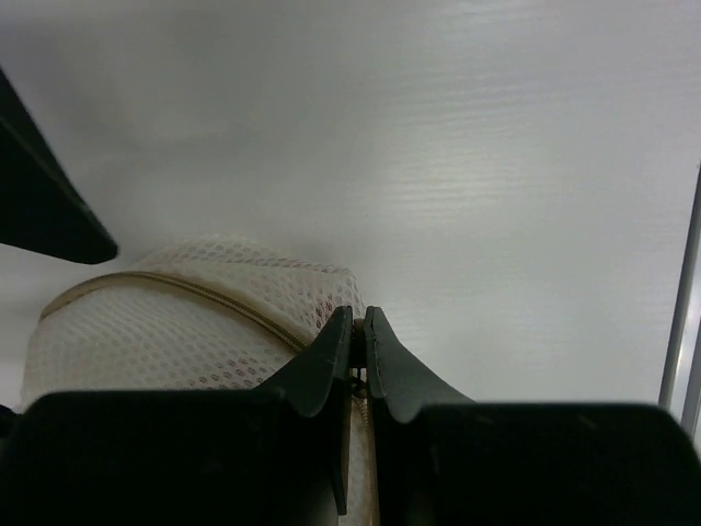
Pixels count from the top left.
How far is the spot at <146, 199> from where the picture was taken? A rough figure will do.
0.22 m.

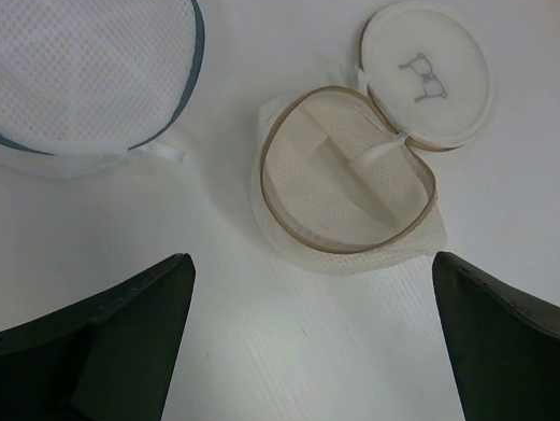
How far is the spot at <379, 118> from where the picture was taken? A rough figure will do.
0.39 m.

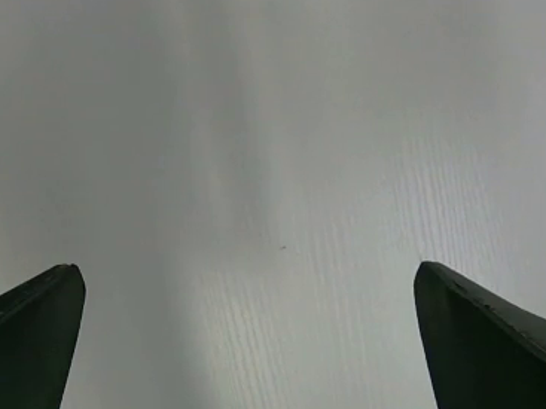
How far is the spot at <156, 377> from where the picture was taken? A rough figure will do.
0.34 m.

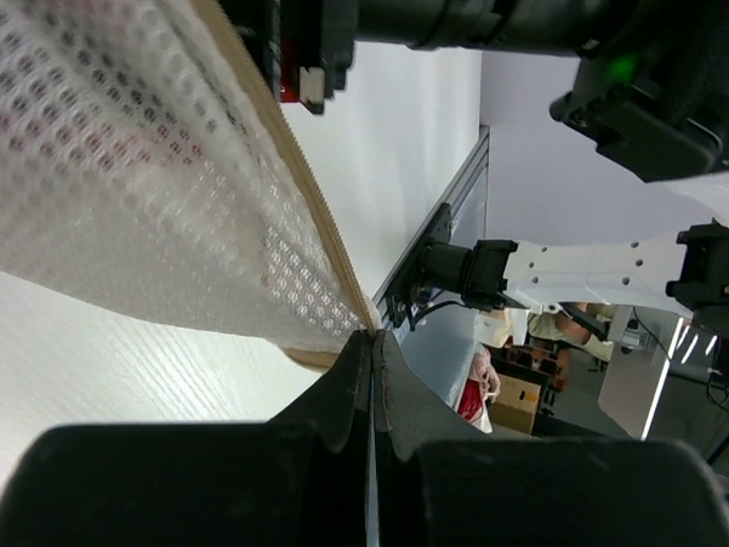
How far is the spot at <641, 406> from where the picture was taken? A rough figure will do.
1.05 m.

